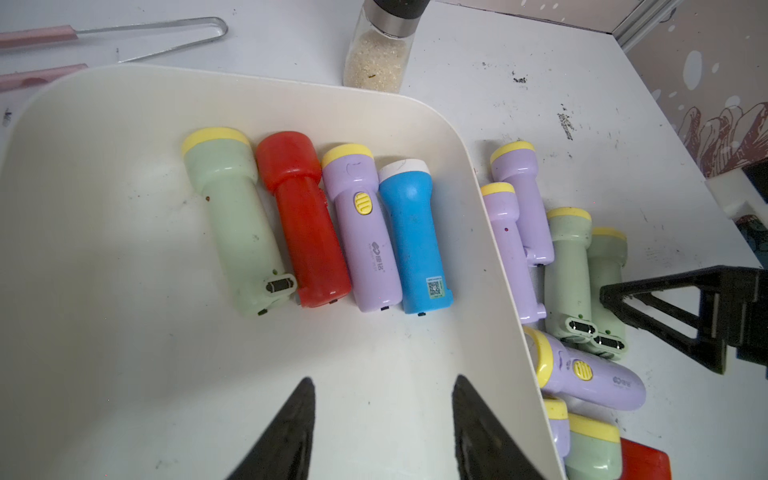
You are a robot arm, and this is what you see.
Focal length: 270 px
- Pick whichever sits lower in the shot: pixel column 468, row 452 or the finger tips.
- In the shot, pixel column 468, row 452 appears lower than the finger tips.
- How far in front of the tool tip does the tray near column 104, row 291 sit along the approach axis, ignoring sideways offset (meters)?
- 0.075 meters from the fingertips.
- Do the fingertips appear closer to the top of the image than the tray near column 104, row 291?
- No.
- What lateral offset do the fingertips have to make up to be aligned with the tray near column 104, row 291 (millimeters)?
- My estimate is 177 millimeters to the left.
